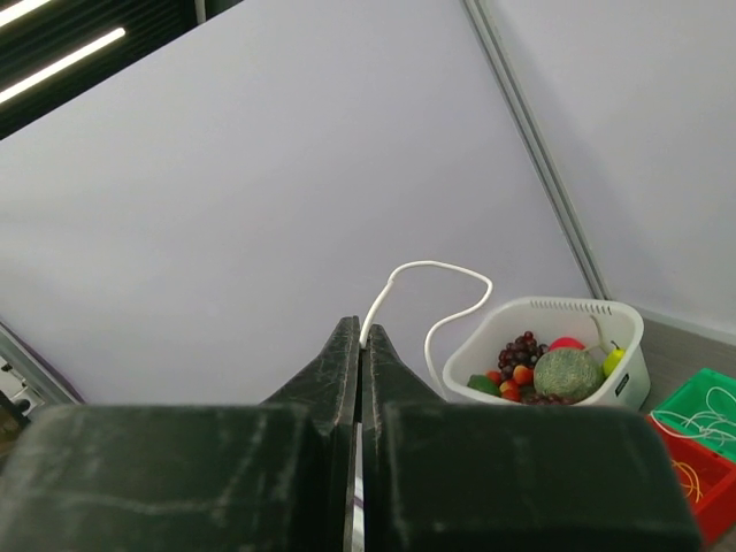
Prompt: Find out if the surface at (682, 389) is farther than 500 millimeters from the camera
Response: yes

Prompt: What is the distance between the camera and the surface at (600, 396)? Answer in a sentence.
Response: The surface at (600, 396) sits about 678 millimeters away.

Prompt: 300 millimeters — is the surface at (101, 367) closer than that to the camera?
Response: no

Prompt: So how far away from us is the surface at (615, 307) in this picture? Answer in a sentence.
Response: It's 816 millimeters away.

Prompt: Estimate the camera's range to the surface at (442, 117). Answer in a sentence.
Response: I'd say 900 millimeters.

